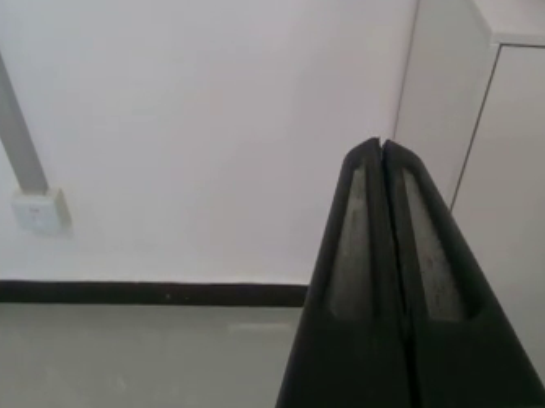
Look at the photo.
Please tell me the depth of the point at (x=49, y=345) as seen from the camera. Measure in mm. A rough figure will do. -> About 989 mm.
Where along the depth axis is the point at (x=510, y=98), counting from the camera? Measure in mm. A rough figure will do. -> About 406 mm.
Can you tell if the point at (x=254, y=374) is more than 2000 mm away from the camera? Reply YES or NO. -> NO.
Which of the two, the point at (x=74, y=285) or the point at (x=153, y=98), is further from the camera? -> The point at (x=74, y=285).
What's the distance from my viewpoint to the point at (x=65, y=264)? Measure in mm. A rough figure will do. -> About 972 mm.
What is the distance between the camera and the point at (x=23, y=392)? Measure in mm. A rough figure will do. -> About 943 mm.
